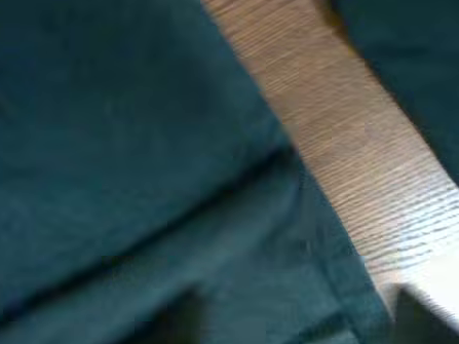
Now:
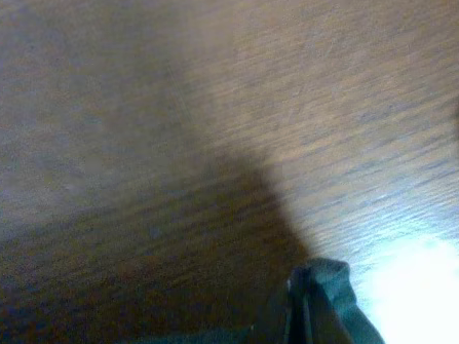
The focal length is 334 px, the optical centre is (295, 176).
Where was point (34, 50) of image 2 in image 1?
out of view
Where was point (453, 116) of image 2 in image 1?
out of view
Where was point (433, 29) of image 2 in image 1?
out of view
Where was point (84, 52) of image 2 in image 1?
out of view
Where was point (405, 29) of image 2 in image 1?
out of view
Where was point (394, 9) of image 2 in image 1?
out of view
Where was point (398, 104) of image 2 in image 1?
out of view
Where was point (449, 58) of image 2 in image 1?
out of view
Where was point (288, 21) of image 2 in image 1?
out of view
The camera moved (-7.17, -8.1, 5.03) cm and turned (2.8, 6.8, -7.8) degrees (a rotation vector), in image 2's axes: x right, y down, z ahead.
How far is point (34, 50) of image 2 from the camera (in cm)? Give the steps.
Same point in image 1: out of view, so can't triangulate
Depth ≈ 11.7 cm
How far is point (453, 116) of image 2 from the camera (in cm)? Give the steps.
Same point in image 1: out of view, so can't triangulate
Depth ≈ 13.3 cm
